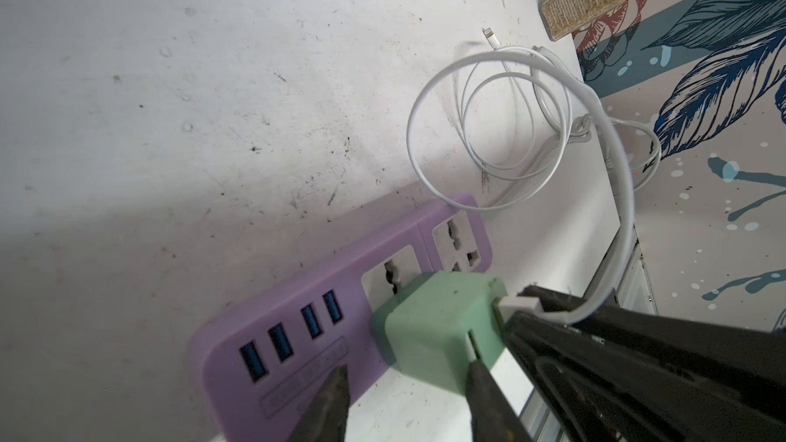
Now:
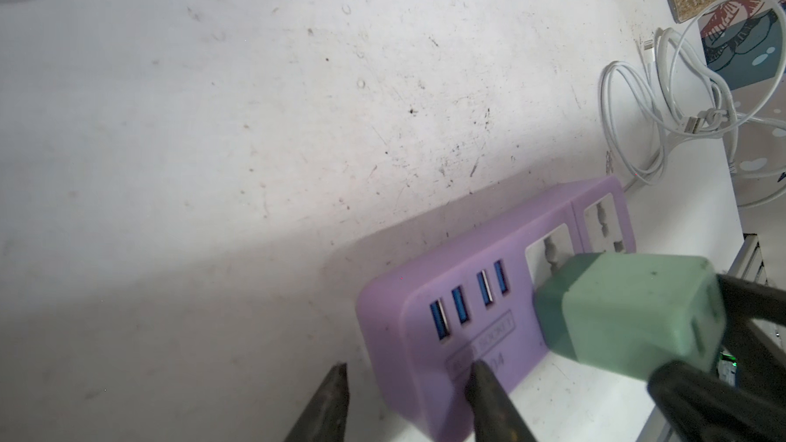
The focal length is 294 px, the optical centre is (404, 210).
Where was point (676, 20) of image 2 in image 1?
[551, 38]
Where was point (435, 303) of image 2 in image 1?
[249, 345]
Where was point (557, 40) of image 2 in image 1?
[426, 65]
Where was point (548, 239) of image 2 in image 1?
[389, 262]
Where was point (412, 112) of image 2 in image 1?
[254, 149]
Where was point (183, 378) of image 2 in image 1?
out of view
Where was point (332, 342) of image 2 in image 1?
[158, 395]
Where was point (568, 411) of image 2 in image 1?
[444, 406]
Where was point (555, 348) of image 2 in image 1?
[392, 363]
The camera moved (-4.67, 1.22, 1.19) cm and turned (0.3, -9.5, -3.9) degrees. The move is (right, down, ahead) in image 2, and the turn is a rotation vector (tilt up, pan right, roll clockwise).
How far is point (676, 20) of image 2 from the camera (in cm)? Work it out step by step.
Match in image 1: (551, 38)
Lens distortion: small, but non-square pixels can throw off triangulation
Depth by eye ≈ 35.1 cm
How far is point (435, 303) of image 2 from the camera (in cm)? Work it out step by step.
Match in image 1: (249, 345)
Lens distortion: small, but non-square pixels can throw off triangulation
Depth by eye ≈ 9.3 cm
